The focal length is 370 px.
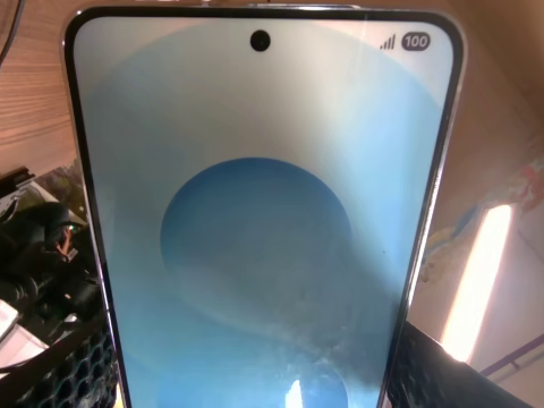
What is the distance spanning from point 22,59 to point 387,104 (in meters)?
0.41

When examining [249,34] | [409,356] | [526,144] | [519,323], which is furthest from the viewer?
[519,323]

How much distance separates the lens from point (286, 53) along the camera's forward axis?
64 mm

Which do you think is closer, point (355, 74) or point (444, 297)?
point (355, 74)

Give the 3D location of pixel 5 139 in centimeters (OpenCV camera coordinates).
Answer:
(-33.5, -8.0, 44.2)

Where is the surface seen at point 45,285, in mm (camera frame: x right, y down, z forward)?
(-291, 104, 457)

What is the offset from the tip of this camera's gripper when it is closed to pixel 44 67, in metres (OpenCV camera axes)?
(-0.245, -0.184, 0.295)

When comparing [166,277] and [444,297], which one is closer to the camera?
[166,277]

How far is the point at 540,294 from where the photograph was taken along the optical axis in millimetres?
2405

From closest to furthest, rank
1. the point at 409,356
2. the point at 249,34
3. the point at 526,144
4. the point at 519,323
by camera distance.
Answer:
1. the point at 249,34
2. the point at 409,356
3. the point at 526,144
4. the point at 519,323

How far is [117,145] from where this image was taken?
0.226ft

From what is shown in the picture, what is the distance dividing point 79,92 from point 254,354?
0.227 feet

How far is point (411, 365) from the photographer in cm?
8.2

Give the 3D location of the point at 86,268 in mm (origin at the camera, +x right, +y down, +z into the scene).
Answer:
(-235, 81, 453)

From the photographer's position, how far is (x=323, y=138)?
0.229 feet

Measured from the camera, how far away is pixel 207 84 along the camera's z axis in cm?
6.5

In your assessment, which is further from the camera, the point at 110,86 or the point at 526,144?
the point at 526,144

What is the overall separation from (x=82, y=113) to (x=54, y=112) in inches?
20.65

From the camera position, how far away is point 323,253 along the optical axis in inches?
3.12

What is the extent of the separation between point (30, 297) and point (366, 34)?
524 millimetres

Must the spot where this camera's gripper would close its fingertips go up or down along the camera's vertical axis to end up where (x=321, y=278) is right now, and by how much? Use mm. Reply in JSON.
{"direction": "up", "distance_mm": 18}

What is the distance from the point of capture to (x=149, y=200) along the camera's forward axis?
0.07m

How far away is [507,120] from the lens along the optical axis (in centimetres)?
85.7

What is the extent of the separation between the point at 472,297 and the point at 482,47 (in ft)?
6.26

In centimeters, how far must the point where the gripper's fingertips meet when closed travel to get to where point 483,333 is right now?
276.2

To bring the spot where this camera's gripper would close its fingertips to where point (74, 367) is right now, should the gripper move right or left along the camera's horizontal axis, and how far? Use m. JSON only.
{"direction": "left", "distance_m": 0.034}
